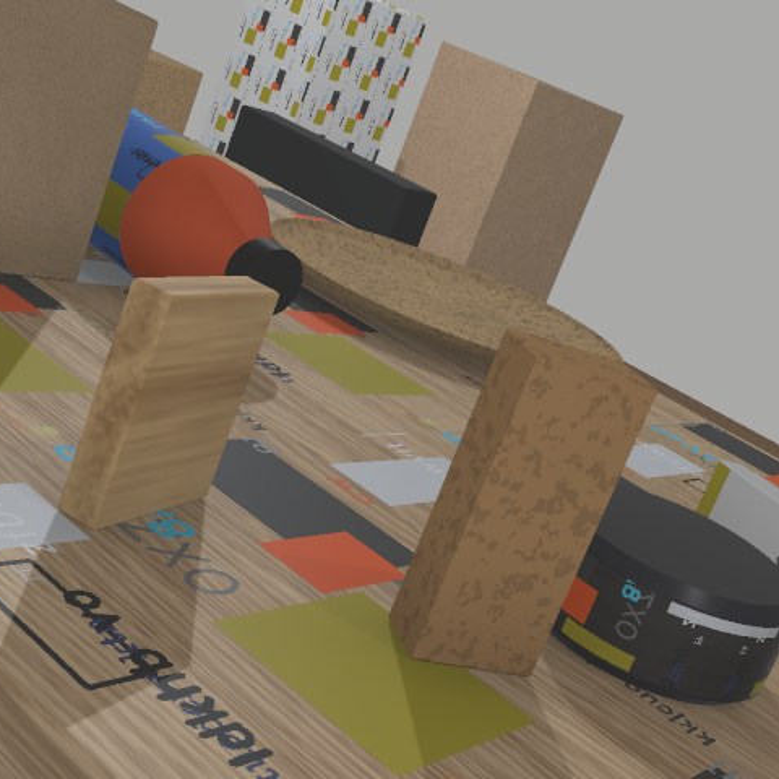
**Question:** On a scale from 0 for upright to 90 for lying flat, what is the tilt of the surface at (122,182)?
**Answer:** 18°

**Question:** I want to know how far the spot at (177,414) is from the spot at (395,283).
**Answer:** 43 cm

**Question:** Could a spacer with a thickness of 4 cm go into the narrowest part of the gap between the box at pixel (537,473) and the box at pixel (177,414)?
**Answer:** Yep

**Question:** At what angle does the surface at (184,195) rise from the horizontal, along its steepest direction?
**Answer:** 57°

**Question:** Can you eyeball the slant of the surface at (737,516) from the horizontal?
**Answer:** 90°

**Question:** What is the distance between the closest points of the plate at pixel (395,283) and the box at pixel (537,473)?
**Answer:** 28 cm

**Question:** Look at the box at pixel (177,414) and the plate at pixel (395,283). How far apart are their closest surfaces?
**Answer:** 26 cm

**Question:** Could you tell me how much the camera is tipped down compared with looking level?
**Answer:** 15°

